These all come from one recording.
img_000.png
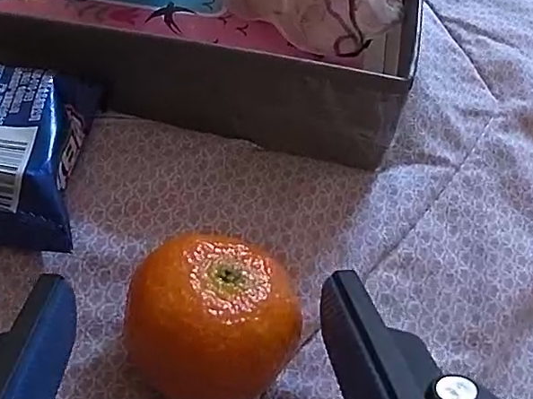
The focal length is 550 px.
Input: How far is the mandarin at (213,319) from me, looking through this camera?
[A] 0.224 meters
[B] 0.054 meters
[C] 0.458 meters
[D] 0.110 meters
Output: D
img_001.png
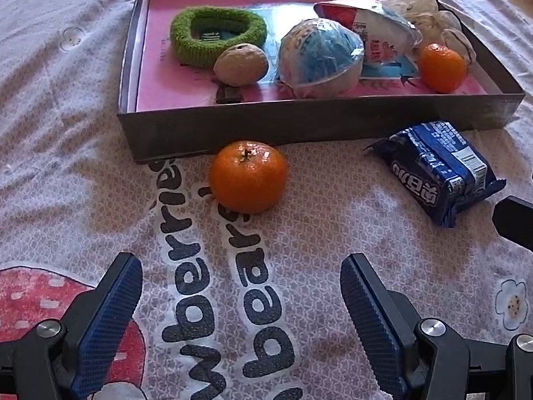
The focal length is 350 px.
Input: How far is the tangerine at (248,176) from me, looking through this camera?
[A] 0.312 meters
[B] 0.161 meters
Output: B
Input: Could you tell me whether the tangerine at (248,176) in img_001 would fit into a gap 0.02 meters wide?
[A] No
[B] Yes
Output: A
